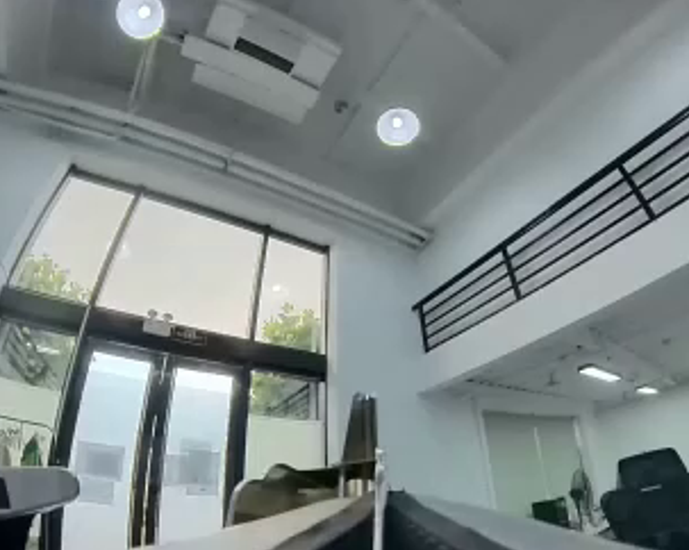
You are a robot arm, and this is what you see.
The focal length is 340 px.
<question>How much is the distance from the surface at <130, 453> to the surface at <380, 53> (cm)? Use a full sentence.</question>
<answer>The real-world distance between the surface at <130, 453> and the surface at <380, 53> is approximately 551.3 cm.</answer>
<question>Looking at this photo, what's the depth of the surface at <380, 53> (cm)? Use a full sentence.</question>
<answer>The estimated depth of the surface at <380, 53> from the camera is 435.8 cm.</answer>
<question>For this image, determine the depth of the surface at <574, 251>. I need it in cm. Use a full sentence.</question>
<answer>From the viewpoint of this photo, the surface at <574, 251> is 298.2 cm away.</answer>
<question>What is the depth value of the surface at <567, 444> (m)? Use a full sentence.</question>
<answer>The surface at <567, 444> is at a depth of 5.310 m.</answer>
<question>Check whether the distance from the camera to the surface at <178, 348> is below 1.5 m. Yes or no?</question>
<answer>no</answer>
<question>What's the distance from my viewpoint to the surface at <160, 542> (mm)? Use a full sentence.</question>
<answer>Looking through the camera, the surface at <160, 542> is about 2277 mm away.</answer>
